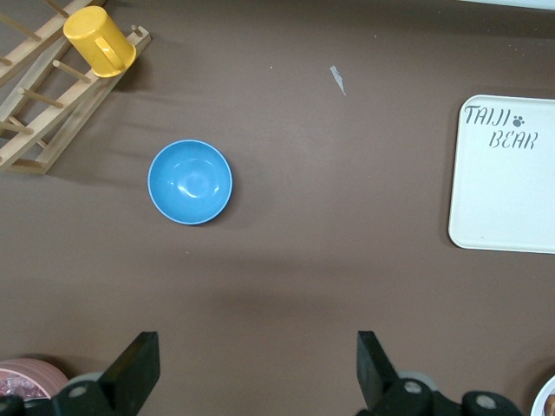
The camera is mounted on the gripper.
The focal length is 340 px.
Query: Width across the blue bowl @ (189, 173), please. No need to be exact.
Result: 135 mm
